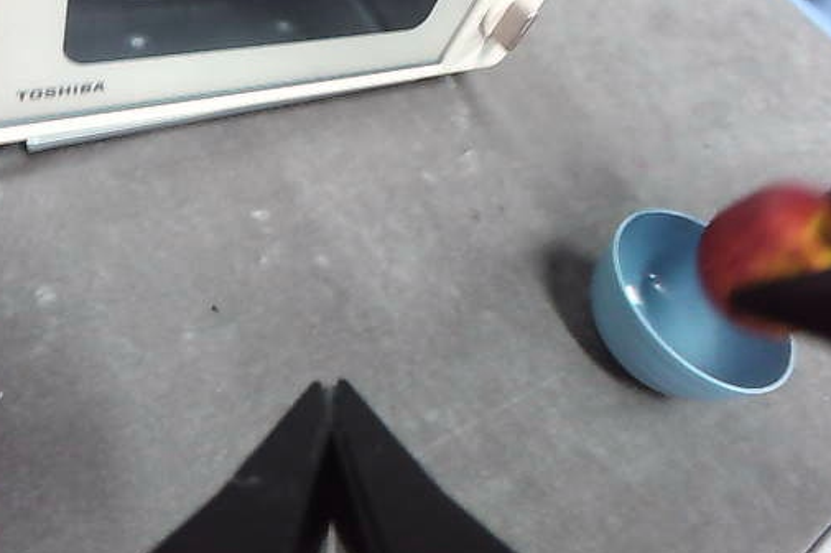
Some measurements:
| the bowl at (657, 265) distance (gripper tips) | 16.5 inches. |
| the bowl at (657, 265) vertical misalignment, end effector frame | Down by 5.0 inches. |
